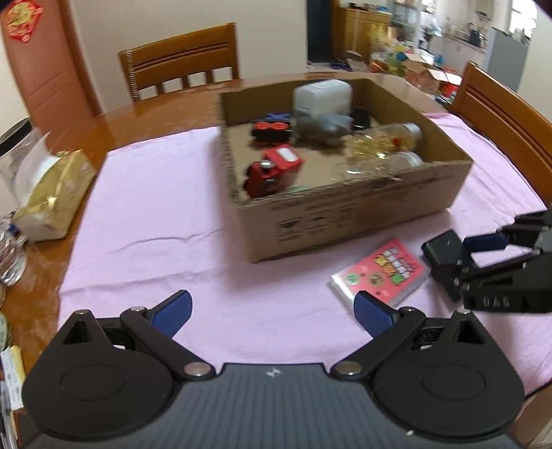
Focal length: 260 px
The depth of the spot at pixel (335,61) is 117 inches.
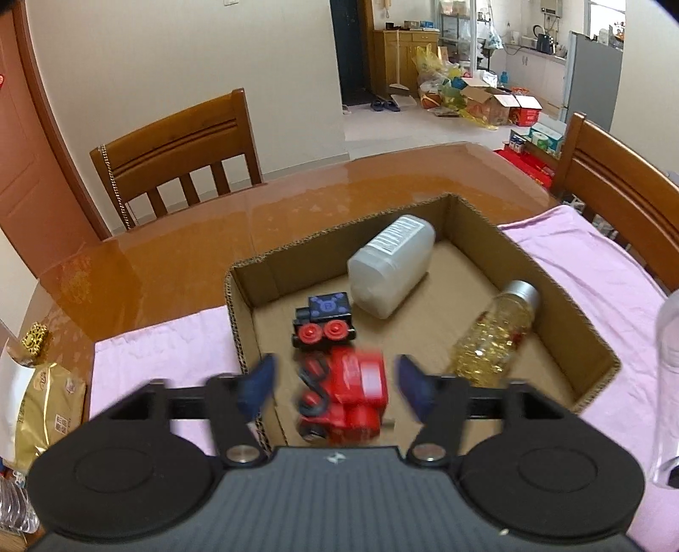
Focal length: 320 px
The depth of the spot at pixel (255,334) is 11 inches.
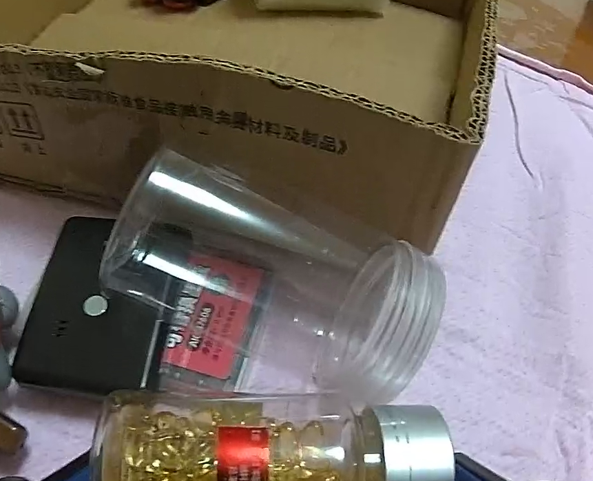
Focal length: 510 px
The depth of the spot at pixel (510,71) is 12 inches.
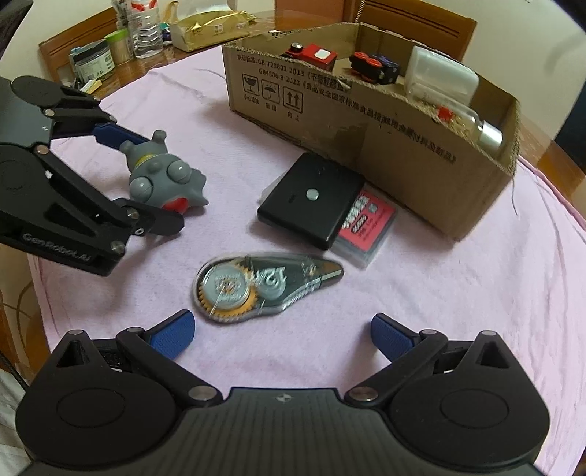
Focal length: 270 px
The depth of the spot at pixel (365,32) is 11 inches.
